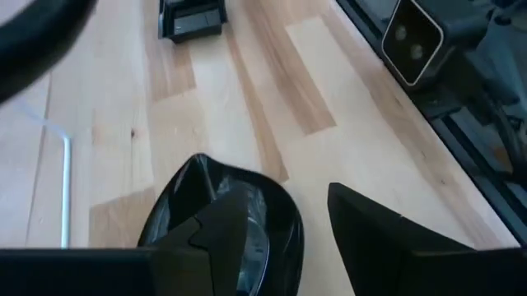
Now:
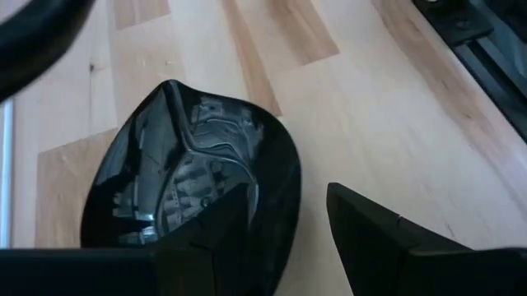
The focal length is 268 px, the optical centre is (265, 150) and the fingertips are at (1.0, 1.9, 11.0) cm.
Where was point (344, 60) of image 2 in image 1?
[340, 131]
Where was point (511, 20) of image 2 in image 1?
[470, 107]
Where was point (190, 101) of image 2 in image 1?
[217, 174]
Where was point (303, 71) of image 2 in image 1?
[306, 140]
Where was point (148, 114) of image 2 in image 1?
[182, 182]
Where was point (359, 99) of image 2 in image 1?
[352, 166]
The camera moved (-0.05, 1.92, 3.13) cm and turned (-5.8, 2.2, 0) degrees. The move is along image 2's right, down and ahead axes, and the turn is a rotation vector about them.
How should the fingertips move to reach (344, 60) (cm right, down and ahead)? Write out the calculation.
In image 1: (340, 131)
Lens distortion: small
Without the rotation = (340, 131) rotated by (5.8, -2.2, 0) degrees = (330, 104)
Parallax in y = 104 - 60 = 44 px
Pixels from centre = 104 - 150 = -46 px
Depth = (focal length * move down - pixels from centre * move ahead) / parallax = (268 * 1.92 - (-46) * 3.13) / 44 = (514.56 - (-143.98)) / 44 = 658.54 / 44 = 15.0 cm
Right of the camera = (x - centre x) * depth / focal length = (344 - 265) * 15.0 / 268 = 4.4 cm
Down from the camera = (y - centre y) * depth / focal length = (60 - 150) * 15.0 / 268 = -5.0 cm
From the fingertips = (right, down, depth) - fingertips = (4.4, -5.0, 15.0) - (1.0, 1.9, 11.0) = (3.4, -6.9, 4.0) cm
Between the fingers? no
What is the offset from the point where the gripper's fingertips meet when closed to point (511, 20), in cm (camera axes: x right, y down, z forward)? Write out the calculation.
In image 1: (470, 107)
Lens distortion: small
Without the rotation = (470, 107) rotated by (5.8, -2.2, 0) degrees = (458, 80)
Parallax in y = 80 - 20 = 60 px
Pixels from centre = 80 - 150 = -70 px
Depth = (focal length * move down - pixels from centre * move ahead) / parallax = (268 * 1.92 - (-70) * 3.13) / 60 = (514.56 - (-219.1)) / 60 = 733.66 / 60 = 12.2 cm
Right of the camera ~ 11.4 cm
Down from the camera ~ -6.0 cm
From the fingertips = (right, down, depth) - fingertips = (11.4, -6.0, 12.2) - (1.0, 1.9, 11.0) = (10.4, -7.9, 1.2) cm
Between the fingers? no
